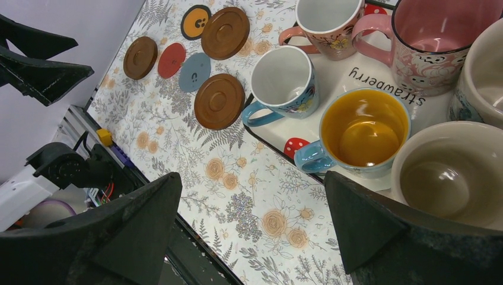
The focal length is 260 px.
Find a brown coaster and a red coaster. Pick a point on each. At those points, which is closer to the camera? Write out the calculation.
Brown coaster: pixel (219, 102), depth ≈ 48.7 cm
Red coaster: pixel (172, 59), depth ≈ 58.0 cm
Comparison: 48.7 < 58.0
Closer: brown coaster
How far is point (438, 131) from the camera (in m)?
0.207
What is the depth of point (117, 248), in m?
0.081
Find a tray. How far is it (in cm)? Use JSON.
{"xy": [357, 72], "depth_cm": 38.1}
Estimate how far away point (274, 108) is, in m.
0.321
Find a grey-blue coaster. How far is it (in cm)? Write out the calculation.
Position in the image: (196, 67)
Edge pixels: (180, 87), (208, 57)
Apparent size = √((208 − 180)² + (87 − 57)²) = 41 px
Physical size ≈ 8.9 cm
Distance from the camera = focal length × physical size ÷ apparent size = 260 × 8.9 ÷ 41 = 56.4 cm
